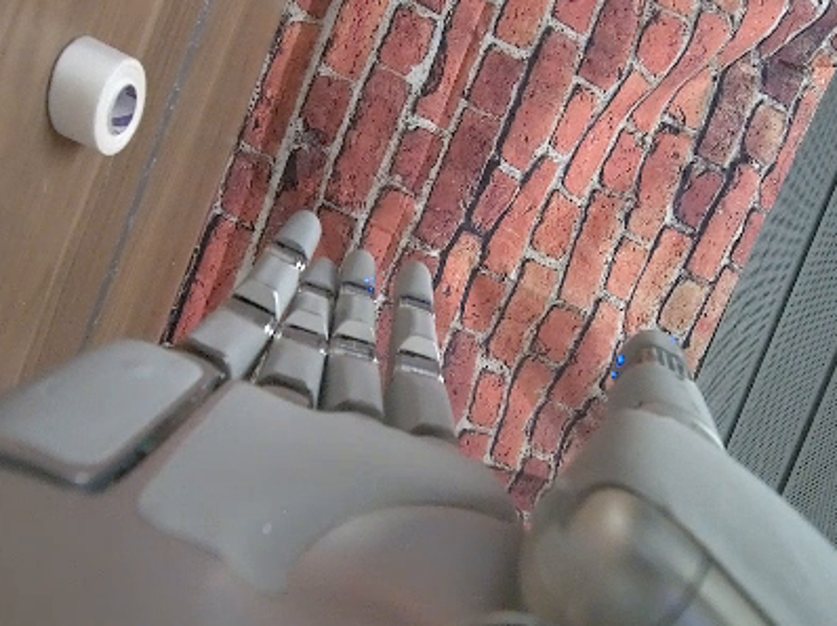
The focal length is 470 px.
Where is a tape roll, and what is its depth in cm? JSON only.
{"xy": [97, 89], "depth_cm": 24.5}
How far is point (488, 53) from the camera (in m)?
0.668
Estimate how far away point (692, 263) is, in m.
0.792
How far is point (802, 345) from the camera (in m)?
1.356
